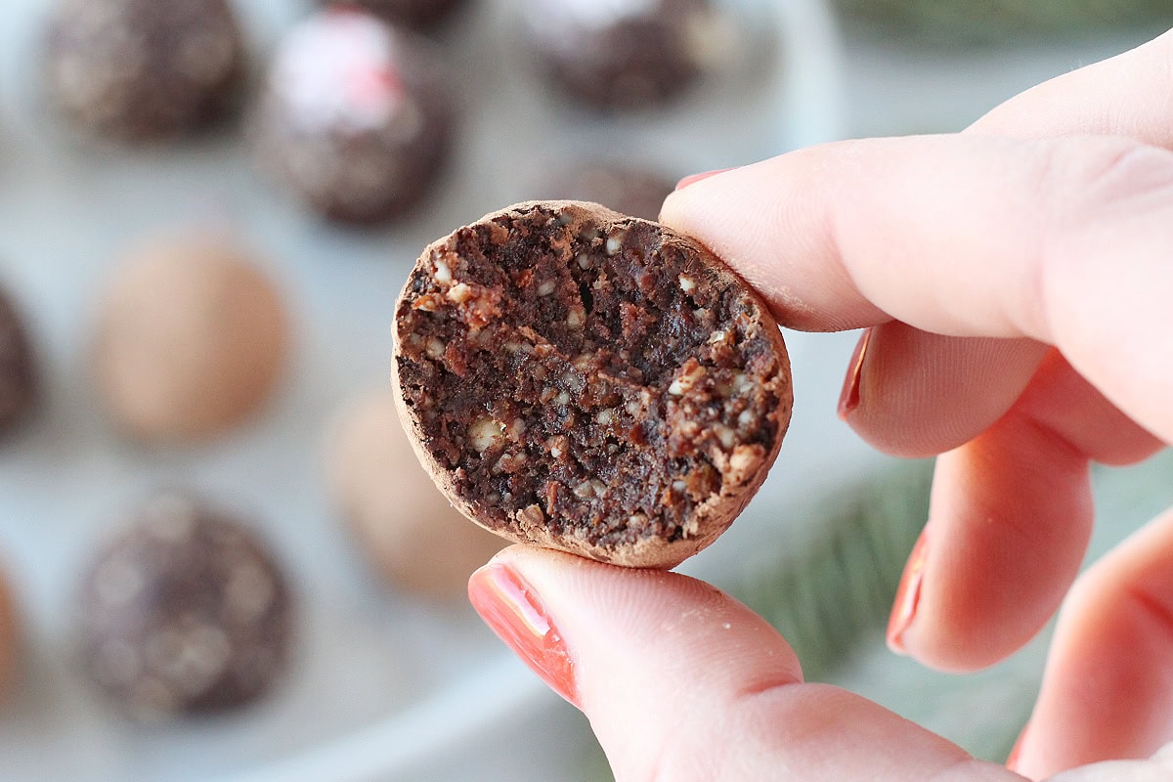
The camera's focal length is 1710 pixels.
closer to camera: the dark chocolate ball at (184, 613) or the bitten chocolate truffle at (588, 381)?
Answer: the bitten chocolate truffle
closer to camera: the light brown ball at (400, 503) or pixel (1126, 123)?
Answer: pixel (1126, 123)
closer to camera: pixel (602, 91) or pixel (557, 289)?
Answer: pixel (557, 289)
